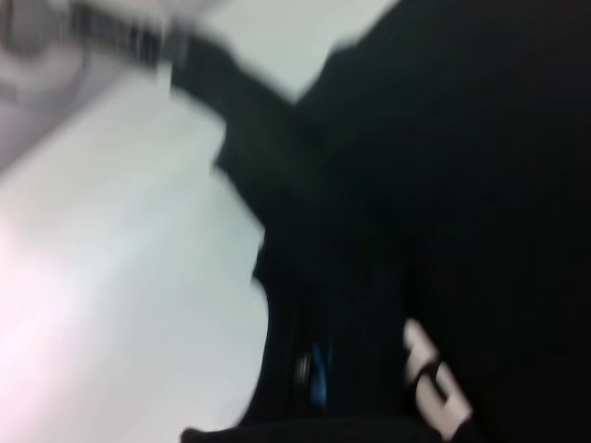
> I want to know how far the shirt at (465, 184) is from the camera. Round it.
42 cm
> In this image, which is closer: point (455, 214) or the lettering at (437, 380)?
the lettering at (437, 380)
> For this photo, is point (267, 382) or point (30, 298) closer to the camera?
point (267, 382)
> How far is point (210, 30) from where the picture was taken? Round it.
78 cm
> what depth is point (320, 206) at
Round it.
46 cm
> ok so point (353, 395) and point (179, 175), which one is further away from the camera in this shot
point (179, 175)
